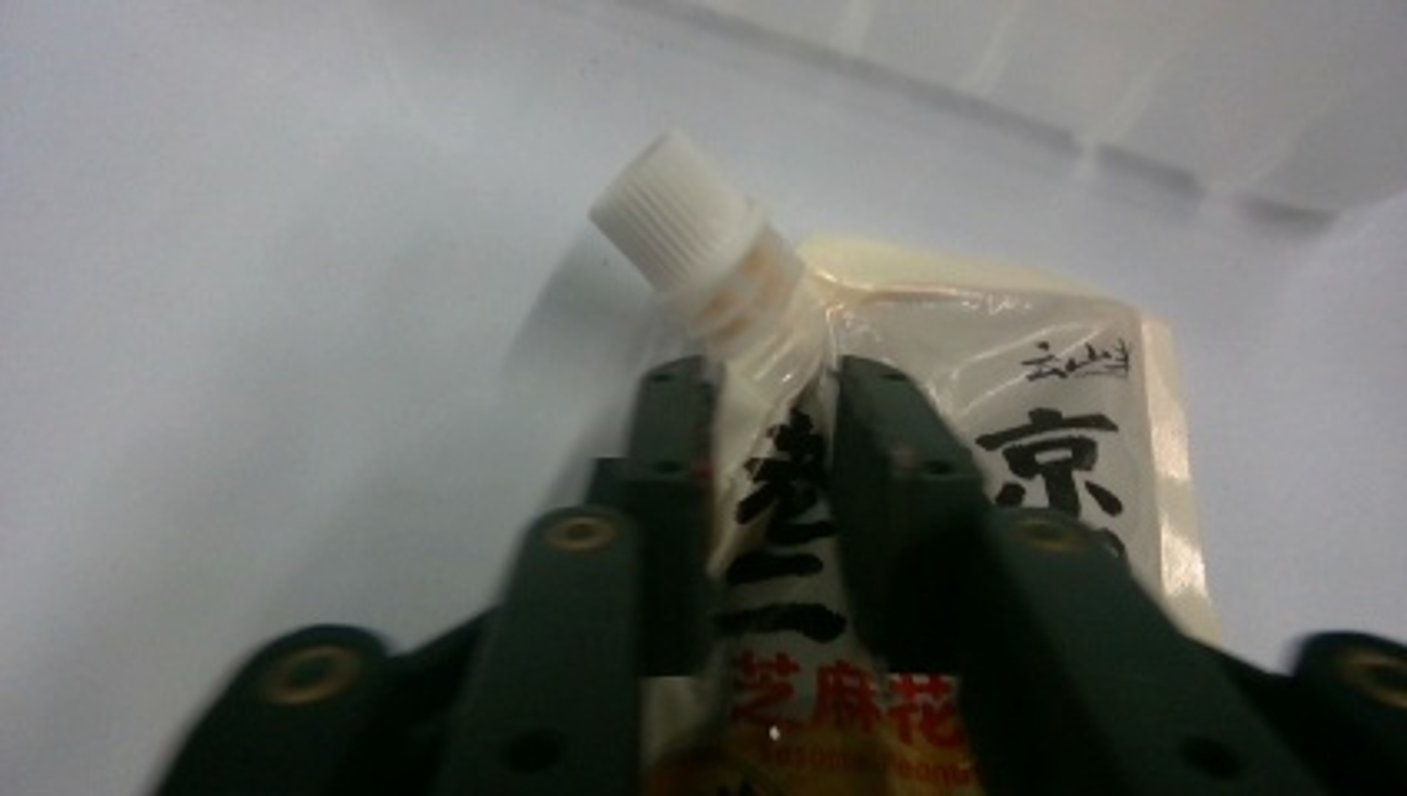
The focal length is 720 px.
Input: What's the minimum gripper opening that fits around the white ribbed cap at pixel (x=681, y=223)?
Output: 1.7 centimetres.
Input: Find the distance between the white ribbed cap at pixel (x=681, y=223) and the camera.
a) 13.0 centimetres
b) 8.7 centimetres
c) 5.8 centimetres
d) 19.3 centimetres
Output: b
